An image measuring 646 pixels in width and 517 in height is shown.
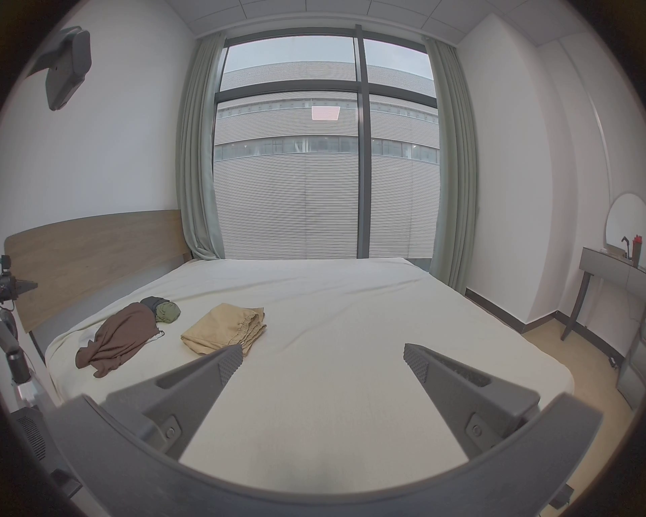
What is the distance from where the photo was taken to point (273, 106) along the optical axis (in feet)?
4.106

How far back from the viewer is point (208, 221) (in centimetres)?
132.3

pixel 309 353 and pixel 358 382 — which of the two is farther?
pixel 309 353

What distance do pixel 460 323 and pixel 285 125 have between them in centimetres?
186.1

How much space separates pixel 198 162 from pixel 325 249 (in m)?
1.390

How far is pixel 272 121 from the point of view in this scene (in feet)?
4.238

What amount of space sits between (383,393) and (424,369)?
37.2 cm

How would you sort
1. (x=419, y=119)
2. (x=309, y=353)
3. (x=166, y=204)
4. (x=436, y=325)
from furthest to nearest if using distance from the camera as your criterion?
(x=419, y=119) → (x=166, y=204) → (x=436, y=325) → (x=309, y=353)

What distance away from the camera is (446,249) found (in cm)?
138.8

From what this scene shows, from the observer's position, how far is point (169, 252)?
1121mm

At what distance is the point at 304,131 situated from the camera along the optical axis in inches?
52.86

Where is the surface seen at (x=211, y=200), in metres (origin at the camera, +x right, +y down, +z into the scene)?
(-0.959, -0.509, 1.309)

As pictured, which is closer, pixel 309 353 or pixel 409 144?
pixel 309 353

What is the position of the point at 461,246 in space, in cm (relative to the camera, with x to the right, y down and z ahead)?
(130.1, -12.0, 136.3)

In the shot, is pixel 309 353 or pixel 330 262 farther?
pixel 330 262

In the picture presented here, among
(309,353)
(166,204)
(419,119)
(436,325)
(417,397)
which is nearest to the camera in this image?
(417,397)

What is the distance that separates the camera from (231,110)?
121.9cm

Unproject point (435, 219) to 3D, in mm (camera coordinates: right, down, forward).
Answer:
(1093, -384, 1483)

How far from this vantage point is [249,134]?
1.306 metres

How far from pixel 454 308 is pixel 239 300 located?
99.5cm

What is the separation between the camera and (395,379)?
0.364 m

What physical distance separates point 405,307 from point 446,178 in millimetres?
1300

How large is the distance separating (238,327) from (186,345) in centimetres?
19.4
